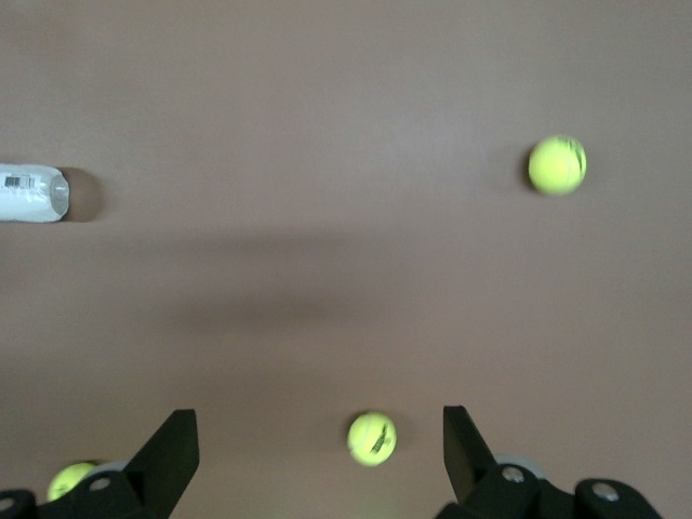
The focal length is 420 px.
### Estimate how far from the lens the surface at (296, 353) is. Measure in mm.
The camera is 626mm from the surface at (296, 353).

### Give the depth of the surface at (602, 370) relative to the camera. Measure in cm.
That's 61.5cm.

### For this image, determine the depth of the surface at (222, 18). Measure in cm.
It's about 53.8cm away.

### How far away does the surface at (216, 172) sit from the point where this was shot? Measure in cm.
Maybe 57.7cm.

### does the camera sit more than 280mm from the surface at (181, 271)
Yep.

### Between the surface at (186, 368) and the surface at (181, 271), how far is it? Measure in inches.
That's roughly 5.9in.

